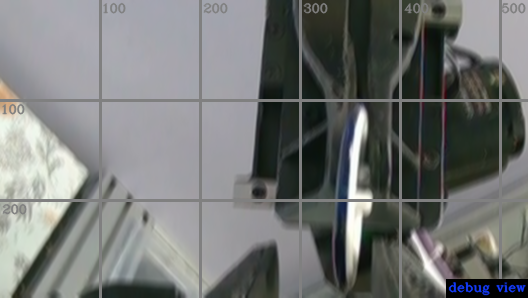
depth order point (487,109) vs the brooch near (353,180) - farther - Point (487,109).
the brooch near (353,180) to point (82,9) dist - 61.7 cm.
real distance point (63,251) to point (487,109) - 47.1 cm.
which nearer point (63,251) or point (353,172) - Point (353,172).
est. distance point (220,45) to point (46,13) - 18.5 cm.
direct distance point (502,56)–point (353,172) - 62.1 cm.
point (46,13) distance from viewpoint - 68.3 cm.
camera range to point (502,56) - 67.4 cm.
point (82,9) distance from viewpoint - 68.1 cm.
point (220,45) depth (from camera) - 69.4 cm.
